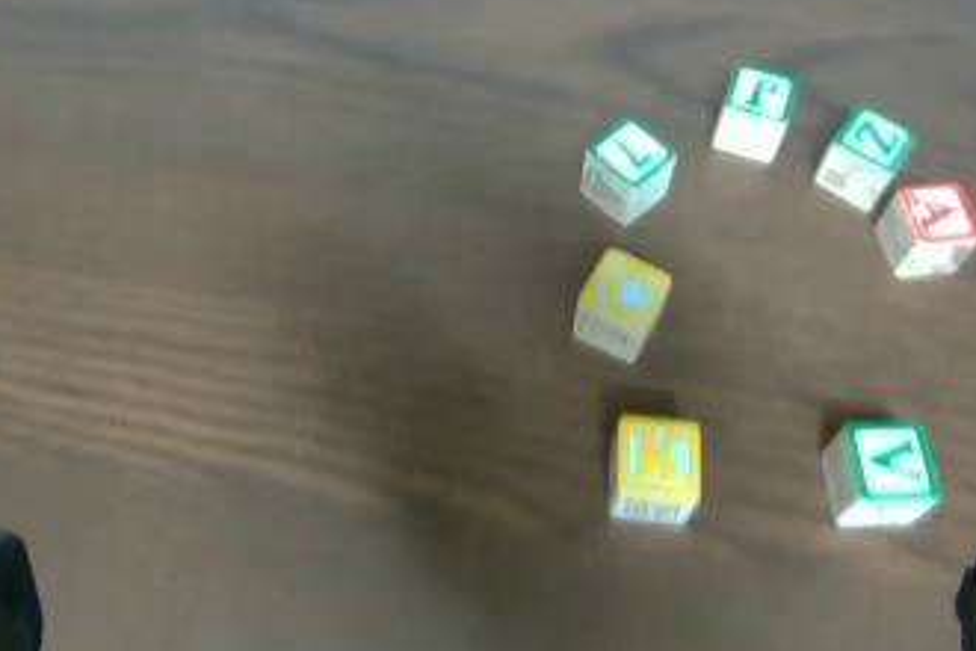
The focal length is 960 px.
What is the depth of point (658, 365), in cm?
40.7
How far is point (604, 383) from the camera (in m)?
0.403
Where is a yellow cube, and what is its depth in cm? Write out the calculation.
Position in the image: (658, 442)
Edges: (654, 521), (658, 417)
Span in the image = √((658 - 654)² + (521 - 417)²) = 104 px
Real span ≈ 3.8 cm
Depth = focal length · real span / span in the image = 960 · 3.8 / 104 = 35.1 cm
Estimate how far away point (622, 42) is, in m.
0.506
